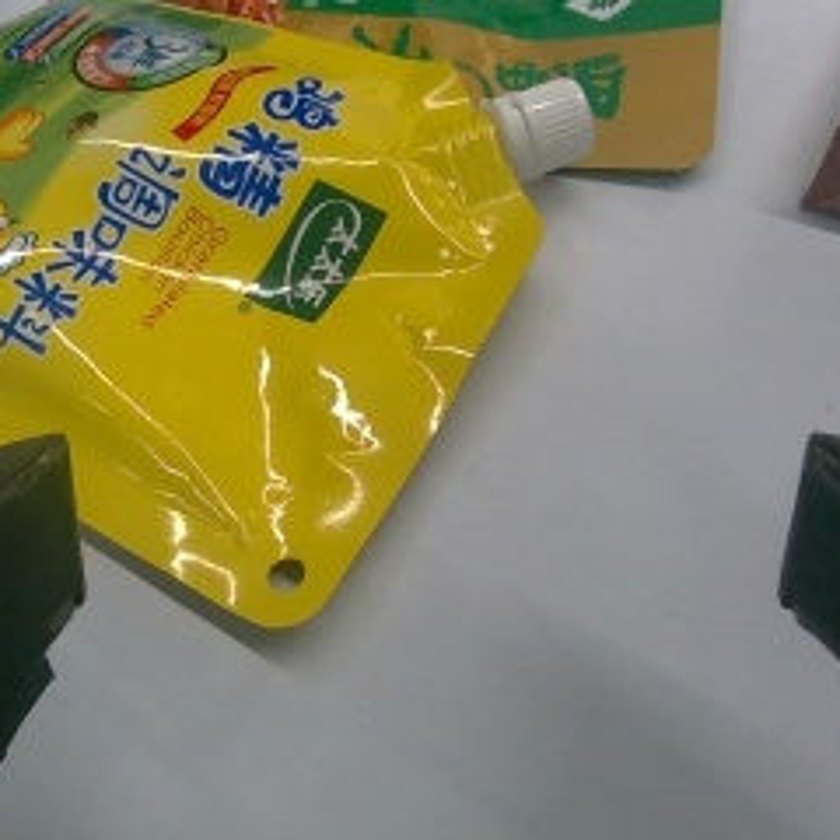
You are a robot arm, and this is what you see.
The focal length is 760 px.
Is the strip of image to the left of the foil snack pouch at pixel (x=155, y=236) wider than the strip to its right?
Answer:
no
Suppose a caption reads 'the white cap at pixel (x=540, y=113) appears on the right side of the foil snack pouch'. Is the caption in error?
Answer:
no
